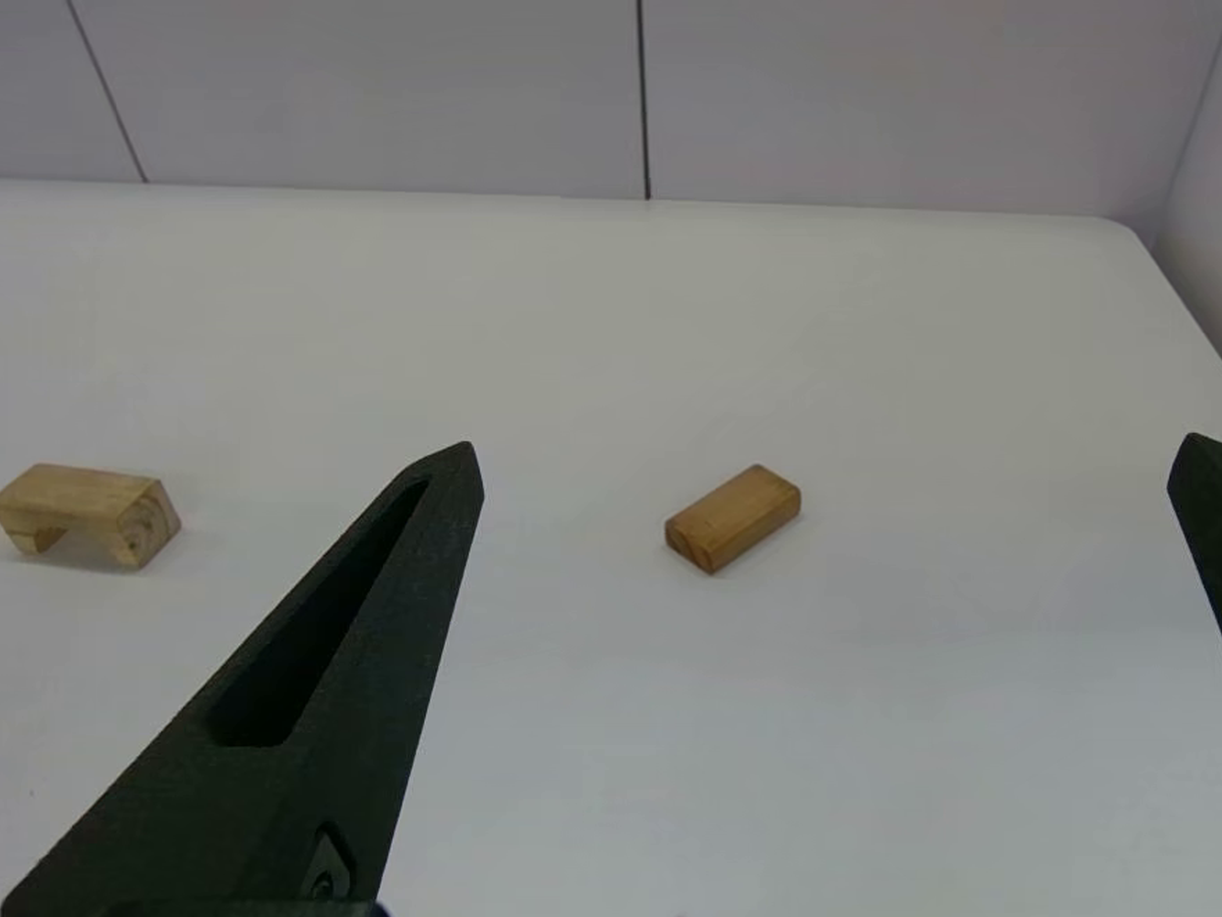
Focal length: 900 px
Prompt: Is the rectangular block at pixel (734,518)'s width bigger than 2in? Reply YES or NO.
Response: NO

Prompt: How far does the rectangular block at pixel (734,518) extend at its longest? In inches, please. Tell me briefly.
Response: I make the rectangular block at pixel (734,518) about 2.4in.

Prompt: distance from the arched block at pixel (83,515) to the rectangular block at pixel (734,518)? In inches, please. Tell me briefly.
Response: approx 10.3in

Prompt: How far off is the arched block at pixel (83,515) from whoever took this picture? In inches, please. Tell me briefly.
Response: 14.0in, roughly.

Prompt: What is the distance between the camera and the rectangular block at pixel (734,518)? In inches, please. Tell me briefly.
Response: About 15.2in.

